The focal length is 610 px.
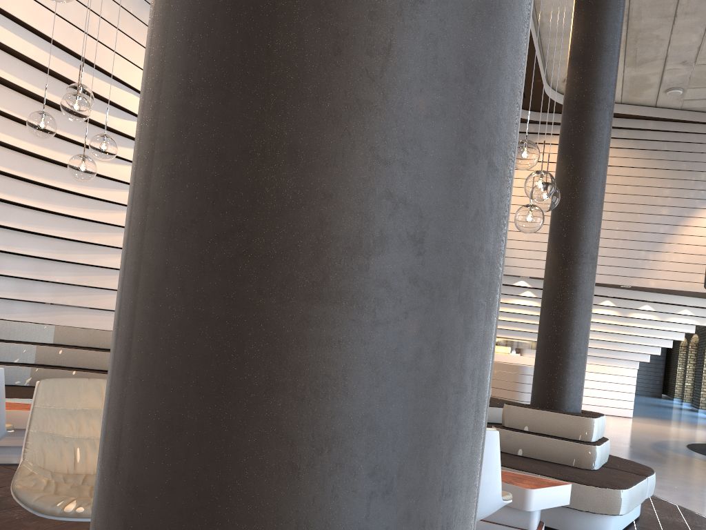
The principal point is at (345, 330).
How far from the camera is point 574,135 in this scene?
180 inches

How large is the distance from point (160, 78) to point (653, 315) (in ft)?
46.4

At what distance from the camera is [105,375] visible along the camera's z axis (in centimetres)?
513

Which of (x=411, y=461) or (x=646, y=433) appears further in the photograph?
(x=646, y=433)

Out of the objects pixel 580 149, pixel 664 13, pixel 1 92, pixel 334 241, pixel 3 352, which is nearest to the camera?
pixel 334 241

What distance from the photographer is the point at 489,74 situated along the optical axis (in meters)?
0.50

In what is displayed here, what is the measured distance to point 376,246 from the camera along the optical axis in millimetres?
450

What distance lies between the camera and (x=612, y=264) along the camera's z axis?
39.4 ft

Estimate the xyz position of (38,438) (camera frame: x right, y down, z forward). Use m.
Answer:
(-1.27, 0.44, 2.50)

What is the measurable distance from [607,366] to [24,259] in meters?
12.6

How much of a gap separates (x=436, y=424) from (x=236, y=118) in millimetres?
280

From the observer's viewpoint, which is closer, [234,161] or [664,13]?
[234,161]

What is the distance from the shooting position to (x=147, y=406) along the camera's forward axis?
48 cm

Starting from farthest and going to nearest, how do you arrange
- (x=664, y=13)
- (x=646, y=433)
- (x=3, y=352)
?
1. (x=646, y=433)
2. (x=664, y=13)
3. (x=3, y=352)

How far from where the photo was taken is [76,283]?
202 inches

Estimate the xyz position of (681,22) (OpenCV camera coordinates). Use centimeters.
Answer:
(486, -446, 880)

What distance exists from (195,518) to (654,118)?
1353cm

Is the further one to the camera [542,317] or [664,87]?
[664,87]

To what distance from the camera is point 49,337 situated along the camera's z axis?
16.8 ft

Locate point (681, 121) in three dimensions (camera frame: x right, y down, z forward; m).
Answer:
(6.51, -4.05, 11.78)

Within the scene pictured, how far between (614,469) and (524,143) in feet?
7.98

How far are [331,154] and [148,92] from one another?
0.63 ft

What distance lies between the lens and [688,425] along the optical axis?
13.2 metres
